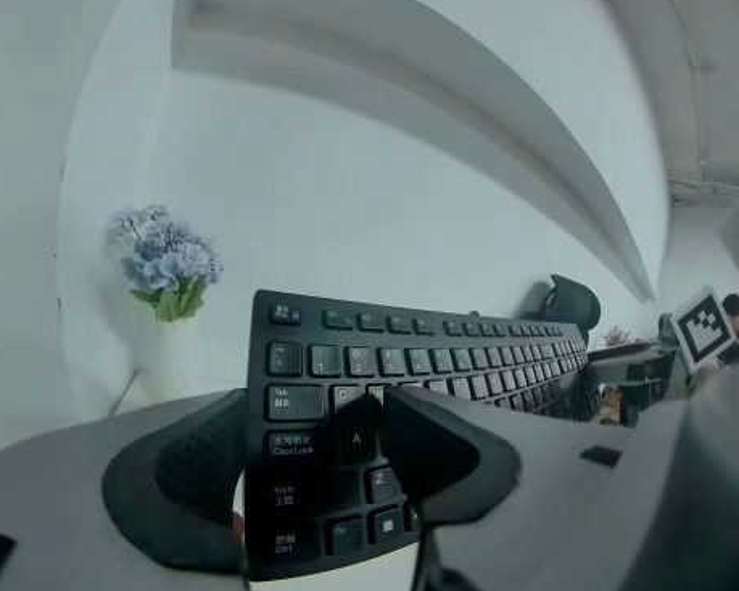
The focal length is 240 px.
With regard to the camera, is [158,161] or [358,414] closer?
[358,414]

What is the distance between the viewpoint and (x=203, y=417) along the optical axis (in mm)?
59

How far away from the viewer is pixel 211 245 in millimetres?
261

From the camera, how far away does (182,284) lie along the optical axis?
0.23m

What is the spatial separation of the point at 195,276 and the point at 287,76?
0.36 metres

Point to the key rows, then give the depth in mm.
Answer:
[443, 353], 129 mm

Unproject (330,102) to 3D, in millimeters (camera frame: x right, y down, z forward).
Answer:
(-53, -334, 342)

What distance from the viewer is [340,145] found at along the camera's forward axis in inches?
14.79

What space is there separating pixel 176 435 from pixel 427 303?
562mm

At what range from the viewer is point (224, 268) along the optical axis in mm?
354

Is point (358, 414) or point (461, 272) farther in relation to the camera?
point (461, 272)

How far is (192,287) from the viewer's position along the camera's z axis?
0.809 feet

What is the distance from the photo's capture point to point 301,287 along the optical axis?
0.43 metres

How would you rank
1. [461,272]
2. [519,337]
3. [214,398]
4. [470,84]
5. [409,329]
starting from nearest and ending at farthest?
[214,398]
[409,329]
[519,337]
[470,84]
[461,272]

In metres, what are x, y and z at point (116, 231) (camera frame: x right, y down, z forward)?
(-0.313, -0.076, 0.196)

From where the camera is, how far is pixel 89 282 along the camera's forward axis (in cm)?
17.0

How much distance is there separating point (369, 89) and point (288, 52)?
16.0 centimetres

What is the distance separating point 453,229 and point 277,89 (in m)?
0.46
